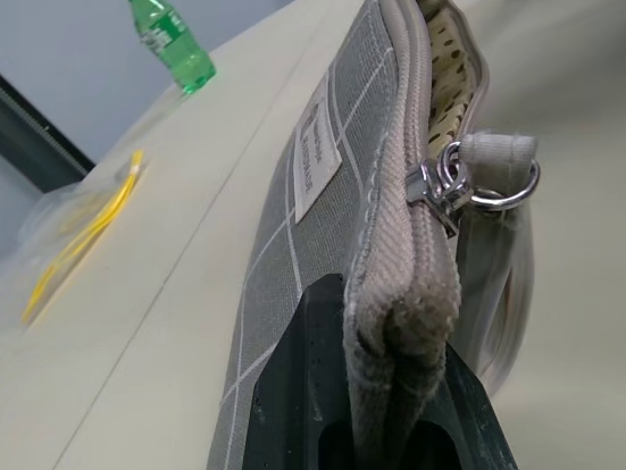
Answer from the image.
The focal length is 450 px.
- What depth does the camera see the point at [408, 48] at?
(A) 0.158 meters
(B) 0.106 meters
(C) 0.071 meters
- (B)
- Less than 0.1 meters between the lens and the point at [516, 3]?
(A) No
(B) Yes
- (A)
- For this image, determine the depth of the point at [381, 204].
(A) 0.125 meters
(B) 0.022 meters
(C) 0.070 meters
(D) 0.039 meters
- (C)
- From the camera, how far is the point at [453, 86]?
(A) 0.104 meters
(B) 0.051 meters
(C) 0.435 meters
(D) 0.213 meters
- (A)
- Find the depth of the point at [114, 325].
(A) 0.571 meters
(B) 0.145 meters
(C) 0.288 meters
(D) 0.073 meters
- (C)
